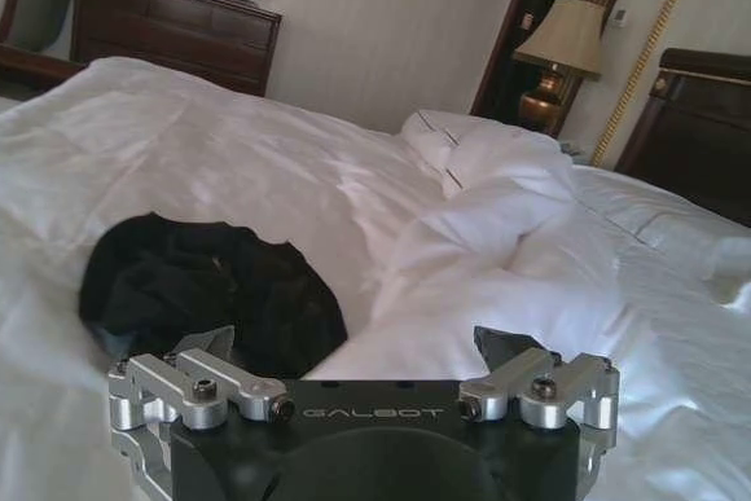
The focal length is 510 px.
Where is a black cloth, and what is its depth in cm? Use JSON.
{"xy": [165, 280], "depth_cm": 46.0}
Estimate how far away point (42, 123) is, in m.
0.925
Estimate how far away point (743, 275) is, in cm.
130.1
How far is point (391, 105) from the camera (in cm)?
372.4
